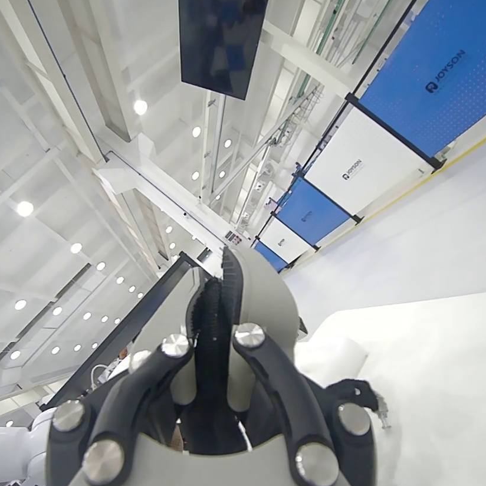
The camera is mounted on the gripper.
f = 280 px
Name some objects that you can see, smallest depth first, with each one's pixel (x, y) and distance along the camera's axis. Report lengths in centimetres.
1. white partition panel: [362, 160], 299.3 cm
2. blue partition panel: [311, 214], 376.3 cm
3. round ceiling light: [24, 209], 381.3 cm
4. white partition panel: [278, 237], 428.0 cm

